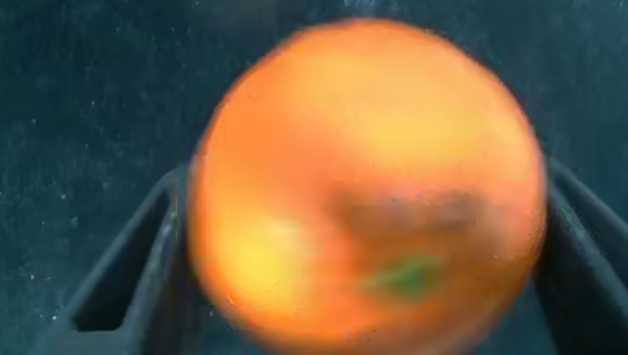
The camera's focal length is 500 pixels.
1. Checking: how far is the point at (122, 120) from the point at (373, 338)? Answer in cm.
9.1
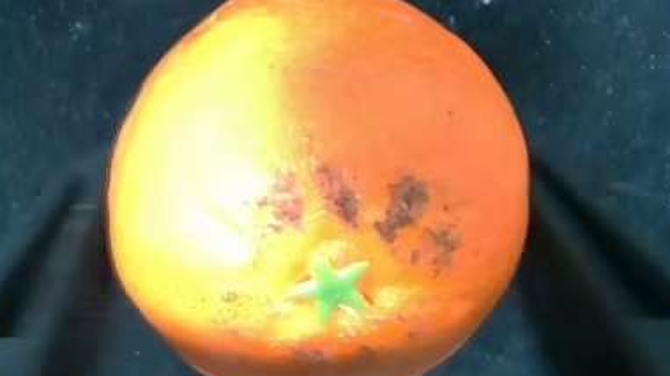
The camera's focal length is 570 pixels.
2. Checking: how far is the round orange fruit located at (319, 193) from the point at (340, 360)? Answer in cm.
2.6
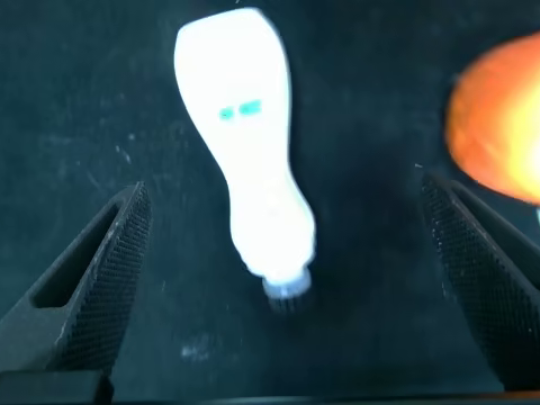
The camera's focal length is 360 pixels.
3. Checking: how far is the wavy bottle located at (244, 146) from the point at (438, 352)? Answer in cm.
20.0
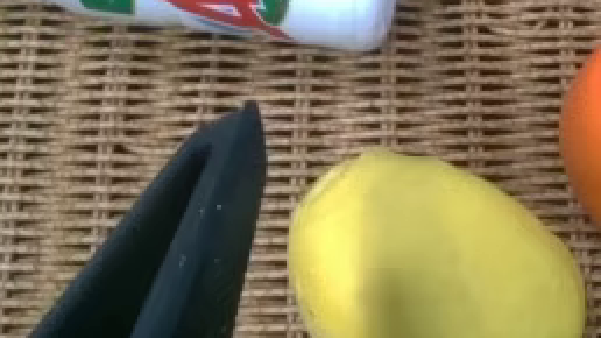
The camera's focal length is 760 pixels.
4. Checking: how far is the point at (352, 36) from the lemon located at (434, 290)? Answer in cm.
8.8
